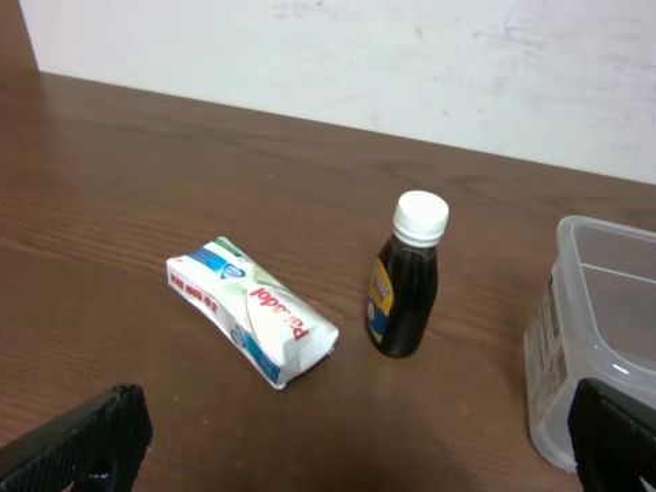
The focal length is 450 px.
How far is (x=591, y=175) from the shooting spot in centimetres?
55.7

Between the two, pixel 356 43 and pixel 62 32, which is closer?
pixel 356 43

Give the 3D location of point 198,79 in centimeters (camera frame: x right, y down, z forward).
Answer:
(-17.6, -22.7, 61.4)

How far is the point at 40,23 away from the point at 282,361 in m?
0.635

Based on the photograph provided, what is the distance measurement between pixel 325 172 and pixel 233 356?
261mm

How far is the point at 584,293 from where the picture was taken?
218 millimetres

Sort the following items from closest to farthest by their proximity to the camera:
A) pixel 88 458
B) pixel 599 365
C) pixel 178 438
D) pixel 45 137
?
pixel 88 458 < pixel 599 365 < pixel 178 438 < pixel 45 137

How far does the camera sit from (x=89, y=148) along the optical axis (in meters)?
0.495

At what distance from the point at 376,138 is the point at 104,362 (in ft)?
1.380

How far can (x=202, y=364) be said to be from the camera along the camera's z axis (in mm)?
285

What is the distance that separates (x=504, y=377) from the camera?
294mm

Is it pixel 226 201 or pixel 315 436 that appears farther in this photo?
pixel 226 201

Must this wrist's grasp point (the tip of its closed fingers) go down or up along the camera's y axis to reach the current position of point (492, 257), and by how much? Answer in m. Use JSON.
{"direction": "up", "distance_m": 0.023}

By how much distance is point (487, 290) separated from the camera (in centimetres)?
36.3

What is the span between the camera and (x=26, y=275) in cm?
33.4

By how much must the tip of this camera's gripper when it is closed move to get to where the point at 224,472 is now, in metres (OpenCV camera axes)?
(-0.057, 0.084, 0.138)

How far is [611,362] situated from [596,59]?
1.460ft

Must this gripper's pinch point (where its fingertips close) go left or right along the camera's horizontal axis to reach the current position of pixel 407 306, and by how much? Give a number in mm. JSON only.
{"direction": "right", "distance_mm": 46}

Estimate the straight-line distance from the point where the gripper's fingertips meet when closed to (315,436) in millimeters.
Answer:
174

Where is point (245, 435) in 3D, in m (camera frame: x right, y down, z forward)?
(-0.046, 0.106, 0.249)

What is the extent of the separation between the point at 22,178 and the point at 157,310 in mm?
238

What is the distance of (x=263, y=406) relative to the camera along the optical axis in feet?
0.867

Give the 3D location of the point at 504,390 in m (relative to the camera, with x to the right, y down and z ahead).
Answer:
(0.117, 0.095, 0.286)

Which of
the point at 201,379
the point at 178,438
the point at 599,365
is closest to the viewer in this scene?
the point at 599,365

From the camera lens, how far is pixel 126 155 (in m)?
0.488

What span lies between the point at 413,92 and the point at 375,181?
0.494 feet

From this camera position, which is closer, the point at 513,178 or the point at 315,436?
the point at 315,436
